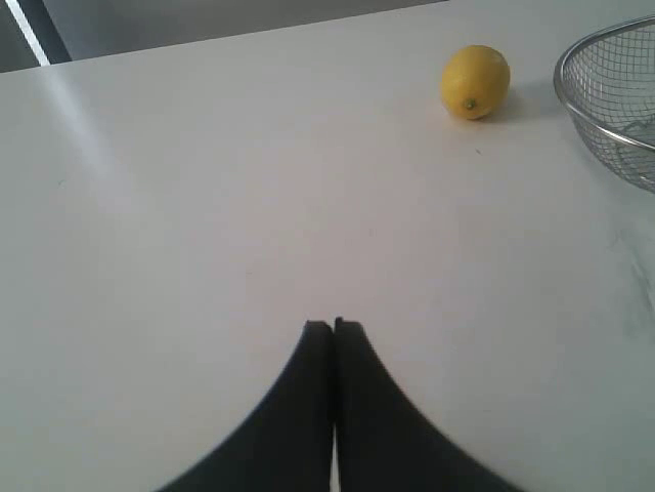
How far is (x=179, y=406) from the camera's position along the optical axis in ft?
0.862

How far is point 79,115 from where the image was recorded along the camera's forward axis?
553 millimetres

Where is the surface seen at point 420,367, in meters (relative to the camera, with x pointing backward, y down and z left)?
(-0.262, 0.075, -0.049)

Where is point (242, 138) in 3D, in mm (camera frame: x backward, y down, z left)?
(-468, -78, 78)

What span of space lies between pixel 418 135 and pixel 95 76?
437mm

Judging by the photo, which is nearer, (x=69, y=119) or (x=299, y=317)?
(x=299, y=317)

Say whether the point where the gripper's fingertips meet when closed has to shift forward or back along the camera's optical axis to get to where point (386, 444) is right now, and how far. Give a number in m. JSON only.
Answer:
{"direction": "back", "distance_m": 0.050}

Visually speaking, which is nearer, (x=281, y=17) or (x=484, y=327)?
(x=484, y=327)

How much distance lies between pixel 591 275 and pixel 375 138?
0.683 ft

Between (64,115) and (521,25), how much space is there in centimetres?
52.0

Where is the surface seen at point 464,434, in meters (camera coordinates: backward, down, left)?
(-0.233, 0.097, -0.063)

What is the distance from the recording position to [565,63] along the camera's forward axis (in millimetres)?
363

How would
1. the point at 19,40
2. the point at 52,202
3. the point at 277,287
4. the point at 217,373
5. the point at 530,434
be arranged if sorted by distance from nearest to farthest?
the point at 530,434, the point at 217,373, the point at 277,287, the point at 52,202, the point at 19,40

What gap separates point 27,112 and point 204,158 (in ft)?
0.901

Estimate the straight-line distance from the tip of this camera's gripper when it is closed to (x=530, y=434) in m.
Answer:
0.156

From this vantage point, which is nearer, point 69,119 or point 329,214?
point 329,214

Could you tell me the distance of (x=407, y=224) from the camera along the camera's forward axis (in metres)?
0.347

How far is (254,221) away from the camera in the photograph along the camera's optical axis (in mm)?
371

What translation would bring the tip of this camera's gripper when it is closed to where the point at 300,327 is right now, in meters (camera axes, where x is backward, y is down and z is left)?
(-0.172, 0.028, 0.017)

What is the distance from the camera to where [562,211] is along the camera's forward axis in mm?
338

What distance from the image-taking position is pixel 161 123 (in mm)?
513

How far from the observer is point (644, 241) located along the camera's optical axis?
0.310 metres

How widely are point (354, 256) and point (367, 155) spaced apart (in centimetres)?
12.0

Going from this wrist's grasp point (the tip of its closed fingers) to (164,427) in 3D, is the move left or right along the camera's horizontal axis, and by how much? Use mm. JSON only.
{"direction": "left", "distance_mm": 83}

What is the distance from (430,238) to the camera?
0.334 meters

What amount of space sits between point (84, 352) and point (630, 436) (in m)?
0.286

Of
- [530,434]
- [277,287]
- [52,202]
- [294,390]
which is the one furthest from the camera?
[52,202]
